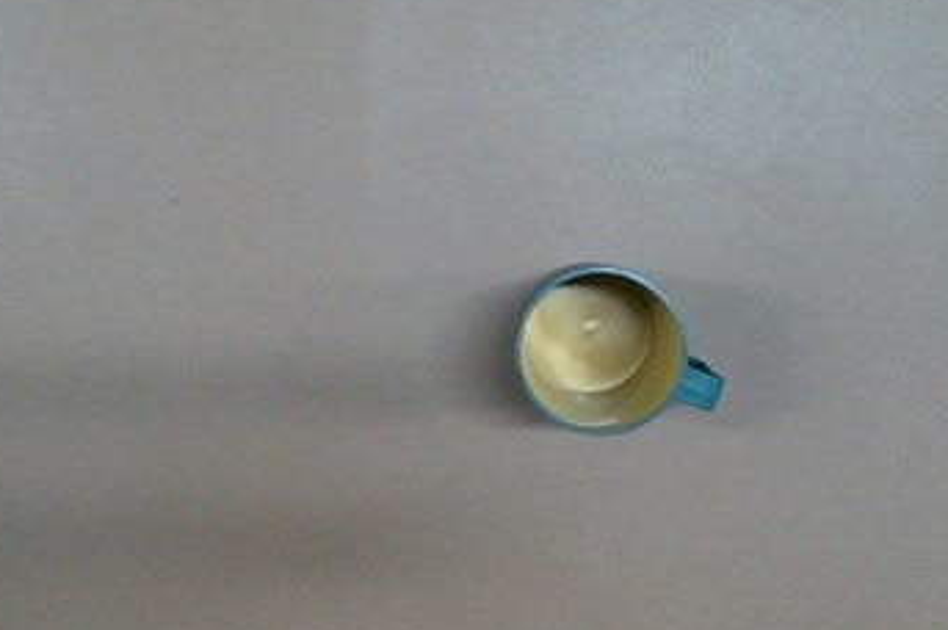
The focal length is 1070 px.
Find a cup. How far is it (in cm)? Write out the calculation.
Pixel: (601, 352)
Edges: (591, 264), (634, 429)
Apparent size = sqrt((634 - 591)**2 + (429 - 264)**2) = 171 px
Actual size ~ 9.4 cm
Distance from the camera = focal length * actual size / apparent size = 1070 * 9.4 / 171 = 58.8 cm
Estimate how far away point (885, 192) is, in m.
0.586
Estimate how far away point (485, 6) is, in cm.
58.1
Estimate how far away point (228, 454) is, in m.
0.640
